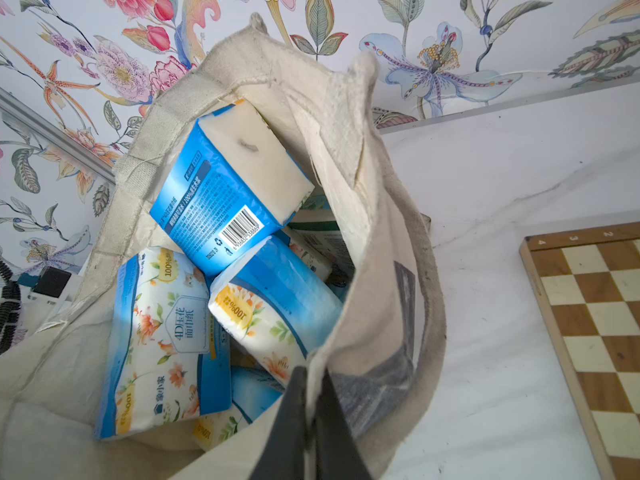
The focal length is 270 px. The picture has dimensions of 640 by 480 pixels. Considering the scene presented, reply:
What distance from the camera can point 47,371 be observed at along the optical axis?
8.05 inches

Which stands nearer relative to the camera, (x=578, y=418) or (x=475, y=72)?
(x=578, y=418)

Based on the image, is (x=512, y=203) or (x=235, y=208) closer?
(x=235, y=208)

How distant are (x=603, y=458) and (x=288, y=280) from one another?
27.2 cm

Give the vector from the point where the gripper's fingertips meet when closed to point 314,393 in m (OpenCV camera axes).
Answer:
(0.002, -0.007, -0.019)

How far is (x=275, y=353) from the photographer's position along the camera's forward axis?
0.581ft

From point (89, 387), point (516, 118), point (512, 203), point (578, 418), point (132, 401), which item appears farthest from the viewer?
point (516, 118)

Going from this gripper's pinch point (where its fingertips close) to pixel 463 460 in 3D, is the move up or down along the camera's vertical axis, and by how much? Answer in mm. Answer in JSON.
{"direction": "down", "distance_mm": 143}

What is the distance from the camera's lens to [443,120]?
44.4cm

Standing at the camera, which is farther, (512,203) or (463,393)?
(512,203)

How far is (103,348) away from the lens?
229mm

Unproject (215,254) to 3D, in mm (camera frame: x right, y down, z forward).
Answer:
(-85, 10, 215)

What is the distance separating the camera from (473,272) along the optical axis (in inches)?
12.92

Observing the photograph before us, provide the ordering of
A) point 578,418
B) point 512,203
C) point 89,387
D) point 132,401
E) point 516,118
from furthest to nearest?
point 516,118 > point 512,203 > point 578,418 > point 89,387 > point 132,401

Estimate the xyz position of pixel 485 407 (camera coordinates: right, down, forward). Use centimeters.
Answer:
(15.9, 15.1, 27.3)

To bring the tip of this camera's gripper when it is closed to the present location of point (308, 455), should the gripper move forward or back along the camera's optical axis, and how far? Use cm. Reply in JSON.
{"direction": "back", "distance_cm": 2.9}

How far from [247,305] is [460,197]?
0.322 metres

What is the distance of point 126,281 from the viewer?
0.228 m

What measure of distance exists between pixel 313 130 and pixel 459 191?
29.7cm

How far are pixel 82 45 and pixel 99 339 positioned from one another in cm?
53.7

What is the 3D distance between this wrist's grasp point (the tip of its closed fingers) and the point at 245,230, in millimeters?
122

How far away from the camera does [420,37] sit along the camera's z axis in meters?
0.387

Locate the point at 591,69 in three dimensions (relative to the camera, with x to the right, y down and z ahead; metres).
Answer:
(0.383, -0.224, 0.389)

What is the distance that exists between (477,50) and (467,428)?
451mm

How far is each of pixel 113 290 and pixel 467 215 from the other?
1.368 ft

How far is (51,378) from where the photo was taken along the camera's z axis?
0.204 m

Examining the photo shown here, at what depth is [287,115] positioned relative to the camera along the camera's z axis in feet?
0.624
